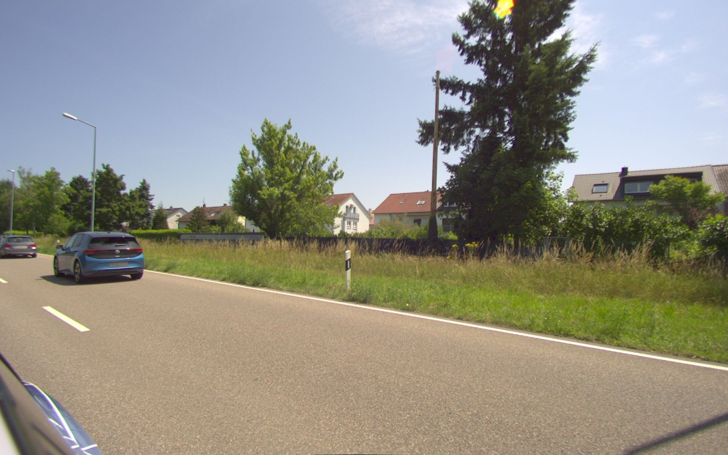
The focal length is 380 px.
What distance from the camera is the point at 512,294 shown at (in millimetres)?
8781

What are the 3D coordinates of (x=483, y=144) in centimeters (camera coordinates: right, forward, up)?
(677, 2053, 430)

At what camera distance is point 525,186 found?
720 inches

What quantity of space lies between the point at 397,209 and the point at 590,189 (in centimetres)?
2564

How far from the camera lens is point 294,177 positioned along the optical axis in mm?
30711

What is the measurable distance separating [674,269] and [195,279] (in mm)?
13049

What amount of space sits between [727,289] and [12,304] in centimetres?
1470

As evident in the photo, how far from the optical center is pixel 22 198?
6677 centimetres

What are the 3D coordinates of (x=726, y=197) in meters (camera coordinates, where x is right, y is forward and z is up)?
(29.39, 30.22, 2.23)

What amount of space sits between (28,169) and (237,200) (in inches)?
2509

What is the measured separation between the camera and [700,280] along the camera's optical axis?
777cm

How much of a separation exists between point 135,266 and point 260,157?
22.7m

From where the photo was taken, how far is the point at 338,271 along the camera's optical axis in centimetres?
1319

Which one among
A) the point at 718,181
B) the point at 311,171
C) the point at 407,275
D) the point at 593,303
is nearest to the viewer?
the point at 593,303

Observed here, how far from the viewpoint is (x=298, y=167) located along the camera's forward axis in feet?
100

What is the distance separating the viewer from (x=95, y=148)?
79.8 feet

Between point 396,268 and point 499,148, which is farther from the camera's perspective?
point 499,148

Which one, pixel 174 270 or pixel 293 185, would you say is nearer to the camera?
pixel 174 270

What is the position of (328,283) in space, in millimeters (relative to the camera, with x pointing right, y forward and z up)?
(-835, 10623, -1562)

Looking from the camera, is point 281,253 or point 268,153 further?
point 268,153

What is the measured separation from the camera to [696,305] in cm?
728

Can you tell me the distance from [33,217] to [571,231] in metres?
79.5

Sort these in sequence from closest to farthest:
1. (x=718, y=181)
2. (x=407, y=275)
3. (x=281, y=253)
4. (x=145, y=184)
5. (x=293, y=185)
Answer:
(x=407, y=275) → (x=281, y=253) → (x=293, y=185) → (x=718, y=181) → (x=145, y=184)
